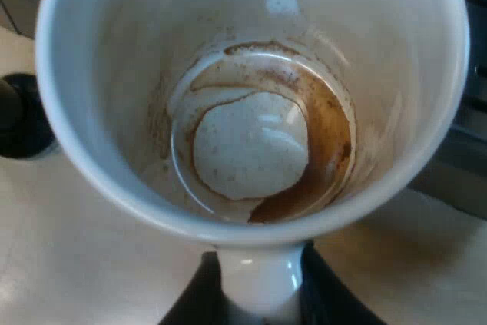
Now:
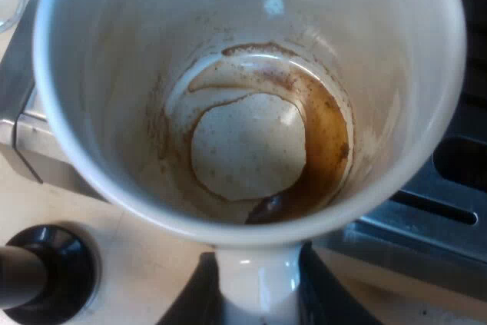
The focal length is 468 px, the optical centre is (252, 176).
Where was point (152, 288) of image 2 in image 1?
hidden
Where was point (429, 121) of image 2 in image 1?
moved
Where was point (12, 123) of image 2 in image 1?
out of view
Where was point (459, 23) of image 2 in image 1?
moved
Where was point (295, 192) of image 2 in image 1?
moved
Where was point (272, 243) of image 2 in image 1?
moved
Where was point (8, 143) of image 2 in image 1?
out of view
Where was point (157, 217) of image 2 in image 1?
moved
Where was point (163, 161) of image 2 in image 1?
moved
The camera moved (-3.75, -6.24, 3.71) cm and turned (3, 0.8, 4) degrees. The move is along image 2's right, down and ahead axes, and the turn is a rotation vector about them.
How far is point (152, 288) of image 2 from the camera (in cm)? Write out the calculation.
Same point in image 1: hidden, so can't triangulate
Depth ≈ 24.5 cm
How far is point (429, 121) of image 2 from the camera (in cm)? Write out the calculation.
Same point in image 1: it moved, so can't triangulate
Depth ≈ 9.5 cm
